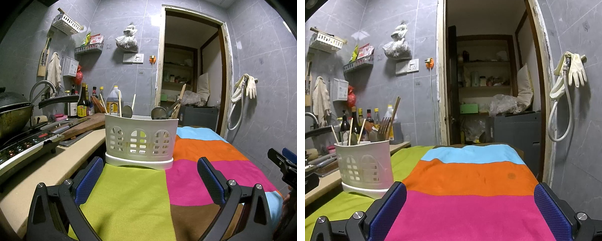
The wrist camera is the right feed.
Query: camera-to-point at [434, 147] minus camera-to-striped cloth at [470, 221] in cm? No need to be exact. Spell it out.
Result: forty-nine centimetres
Query: From this vantage point, how far off is the point at [528, 117] in cm? No need to be exact. Spell it out.
Result: one hundred twenty-four centimetres
Query: Tell me the distance from the viewpoint to the point at [373, 101]. Measure in cm. No need to be exact. Spell it out.
Result: one hundred two centimetres
Query: how far is the point at [528, 117] from the striped cloth at [470, 221] in real life
Measure in cm. No need to be exact. Spell it out.
Result: one hundred twenty-three centimetres
Query: distance camera the point at [545, 19]
Measure in cm. No need to be exact. Spell it out.
Result: eighty centimetres
Query: Distance between the point at [545, 19] and the point at [586, 110] please
Measure in cm. No need to be exact. Spell it out.
Result: seventy-three centimetres
Query: distance from camera to the point at [586, 110] in cm? No need to be exact. Spell it out.
Result: sixty centimetres
Query: How far is the point at [461, 90] from where the picture was taken in cm? No need to be exact. Spell it out.
Result: two hundred twenty-four centimetres
